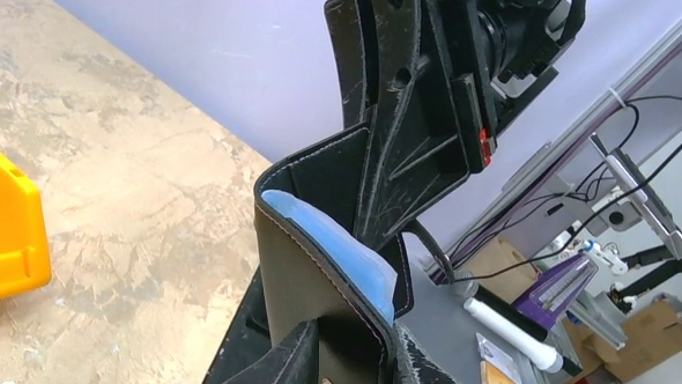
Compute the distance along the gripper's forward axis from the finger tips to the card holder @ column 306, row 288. 0.8 cm from the fingertips.
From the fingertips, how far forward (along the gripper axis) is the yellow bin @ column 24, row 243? 12.7 cm forward.
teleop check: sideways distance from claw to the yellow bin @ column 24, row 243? I'd say 22.6 cm left.
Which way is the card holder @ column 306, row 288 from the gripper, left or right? It's left for the card holder @ column 306, row 288.
